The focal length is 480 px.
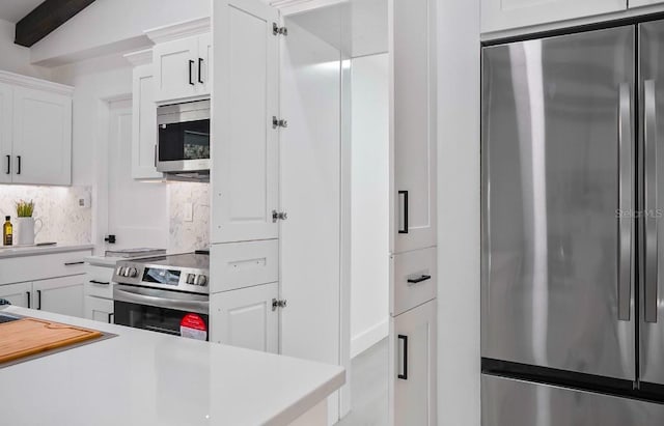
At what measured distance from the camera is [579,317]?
184 centimetres

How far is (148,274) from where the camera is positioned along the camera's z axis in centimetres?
262

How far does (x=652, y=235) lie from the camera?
66.8 inches

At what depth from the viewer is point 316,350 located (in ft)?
9.52

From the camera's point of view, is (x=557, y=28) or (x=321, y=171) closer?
(x=557, y=28)

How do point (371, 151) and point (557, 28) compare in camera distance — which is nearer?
point (557, 28)

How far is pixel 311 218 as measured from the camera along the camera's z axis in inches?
112

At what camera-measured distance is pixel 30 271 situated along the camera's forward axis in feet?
12.4

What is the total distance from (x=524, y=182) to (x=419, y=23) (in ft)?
2.53

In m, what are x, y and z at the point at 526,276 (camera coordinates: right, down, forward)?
(0.78, 0.25, 1.93)

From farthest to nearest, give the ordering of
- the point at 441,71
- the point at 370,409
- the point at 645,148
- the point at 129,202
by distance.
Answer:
the point at 129,202
the point at 370,409
the point at 441,71
the point at 645,148

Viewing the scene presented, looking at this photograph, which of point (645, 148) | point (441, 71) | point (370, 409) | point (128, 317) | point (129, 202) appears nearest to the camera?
point (645, 148)

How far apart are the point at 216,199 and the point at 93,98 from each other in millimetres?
2930

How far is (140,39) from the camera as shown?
3.77 metres

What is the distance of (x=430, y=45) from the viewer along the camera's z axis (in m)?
2.05

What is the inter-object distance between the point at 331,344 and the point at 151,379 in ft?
6.92

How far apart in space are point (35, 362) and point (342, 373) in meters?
0.73

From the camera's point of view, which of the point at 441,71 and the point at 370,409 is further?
the point at 370,409

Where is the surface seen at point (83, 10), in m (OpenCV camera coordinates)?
(-2.13, -1.74, 4.12)

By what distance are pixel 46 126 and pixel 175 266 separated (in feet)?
8.84

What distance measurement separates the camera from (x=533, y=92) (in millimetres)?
1913

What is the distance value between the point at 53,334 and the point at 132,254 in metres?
2.29

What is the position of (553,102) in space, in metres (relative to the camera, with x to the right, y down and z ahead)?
(0.87, -0.44, 1.88)
